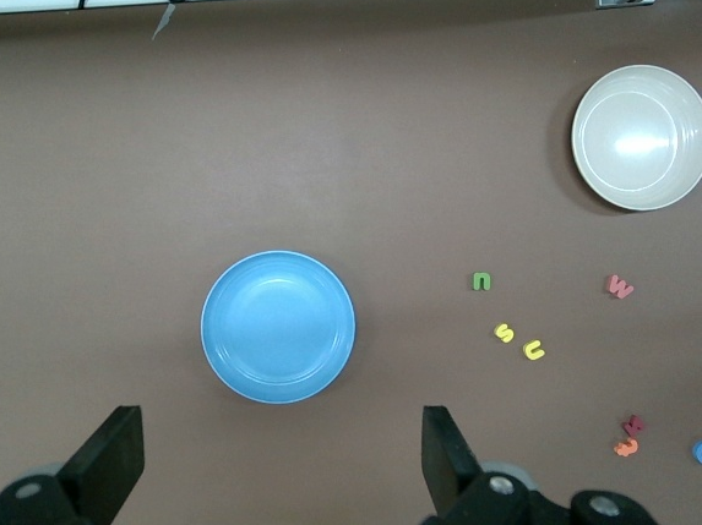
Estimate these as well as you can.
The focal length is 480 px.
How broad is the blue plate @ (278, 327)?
20.1 cm.
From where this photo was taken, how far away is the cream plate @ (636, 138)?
65.4 cm.
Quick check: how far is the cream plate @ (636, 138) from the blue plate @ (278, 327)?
55.8 cm.
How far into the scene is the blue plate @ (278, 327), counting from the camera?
62.9 cm.
